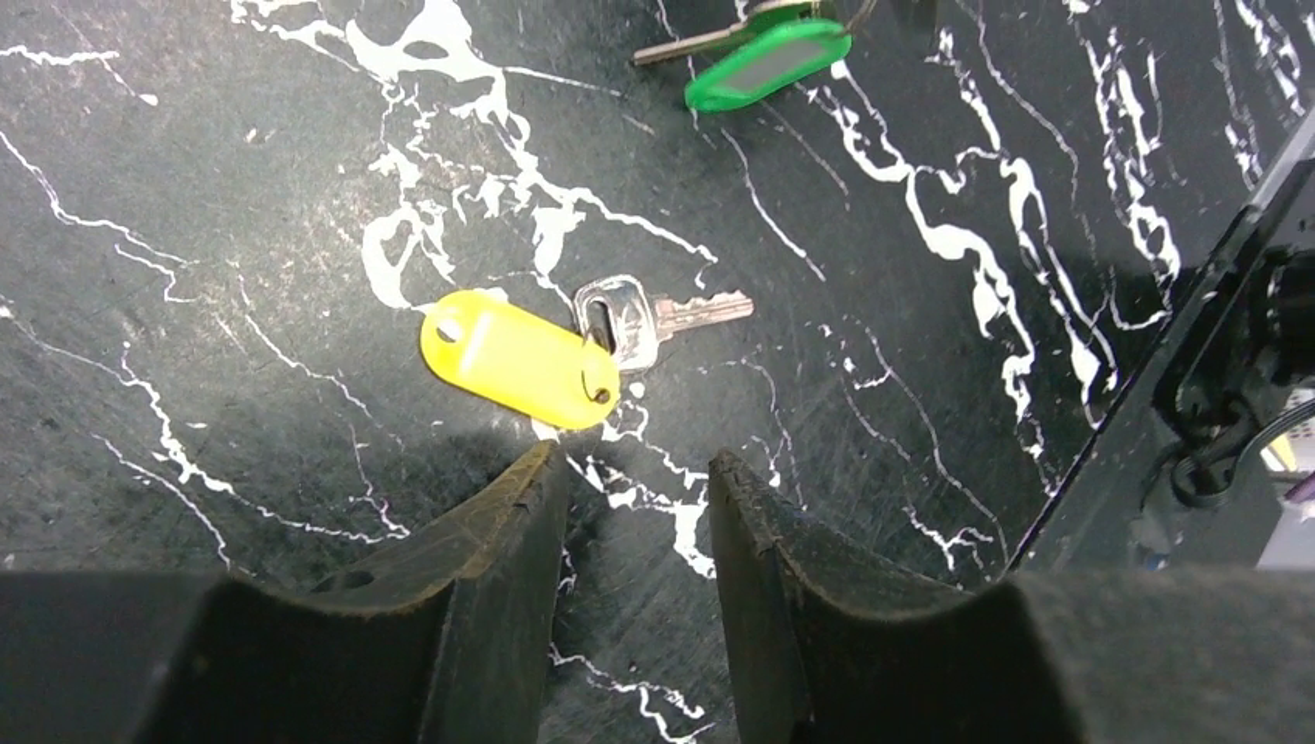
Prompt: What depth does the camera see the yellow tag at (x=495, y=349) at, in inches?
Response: 6.1

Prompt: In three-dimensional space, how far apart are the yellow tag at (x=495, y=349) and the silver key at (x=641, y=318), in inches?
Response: 1.6

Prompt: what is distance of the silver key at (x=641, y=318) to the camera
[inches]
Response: 6.9

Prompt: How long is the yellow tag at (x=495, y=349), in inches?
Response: 1.9

